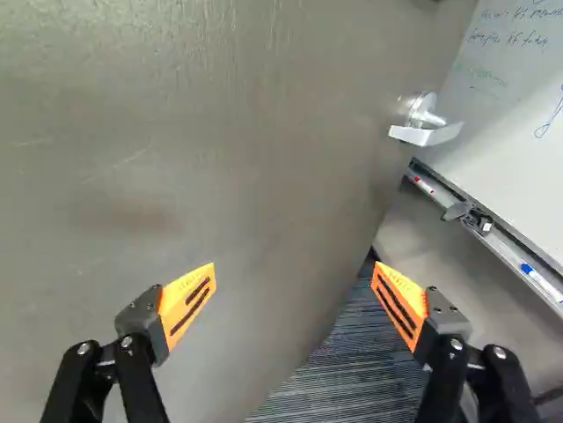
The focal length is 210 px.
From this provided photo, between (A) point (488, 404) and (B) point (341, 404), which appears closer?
(A) point (488, 404)

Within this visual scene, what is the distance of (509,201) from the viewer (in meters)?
0.63

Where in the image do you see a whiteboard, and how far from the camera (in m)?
[510,98], 0.620 m

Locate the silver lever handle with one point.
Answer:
(427, 130)

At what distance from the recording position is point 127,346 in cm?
9.9

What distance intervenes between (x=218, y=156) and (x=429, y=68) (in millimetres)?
351

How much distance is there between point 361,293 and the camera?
49.05 inches

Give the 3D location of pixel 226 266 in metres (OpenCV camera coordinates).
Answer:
(-0.081, 0.059, 0.269)

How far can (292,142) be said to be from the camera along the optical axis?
226 millimetres

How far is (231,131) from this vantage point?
179mm

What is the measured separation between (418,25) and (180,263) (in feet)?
1.28

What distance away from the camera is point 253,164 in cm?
21.1

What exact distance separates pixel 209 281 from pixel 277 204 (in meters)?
0.12

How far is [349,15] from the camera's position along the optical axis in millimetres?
186

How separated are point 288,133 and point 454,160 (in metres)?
0.91

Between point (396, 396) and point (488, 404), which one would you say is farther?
point (396, 396)

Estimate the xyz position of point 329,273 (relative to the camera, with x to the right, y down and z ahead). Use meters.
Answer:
(0.100, 0.133, 0.525)

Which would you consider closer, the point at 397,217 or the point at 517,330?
the point at 517,330

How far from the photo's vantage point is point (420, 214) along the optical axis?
3.896ft
